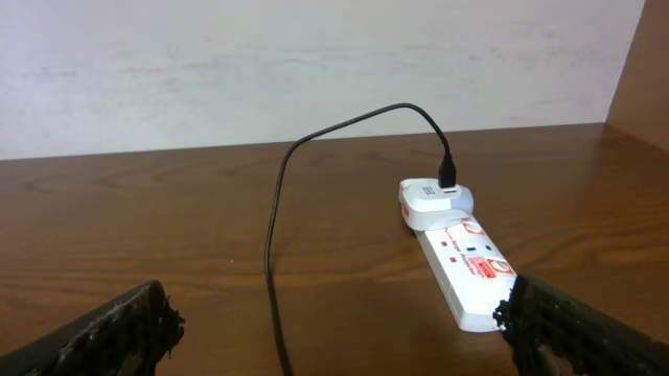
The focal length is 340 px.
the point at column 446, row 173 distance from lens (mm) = 348
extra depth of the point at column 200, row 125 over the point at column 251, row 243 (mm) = 224
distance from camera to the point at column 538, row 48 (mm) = 587
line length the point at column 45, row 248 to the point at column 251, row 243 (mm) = 244
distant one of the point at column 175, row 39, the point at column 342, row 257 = point at column 175, row 39
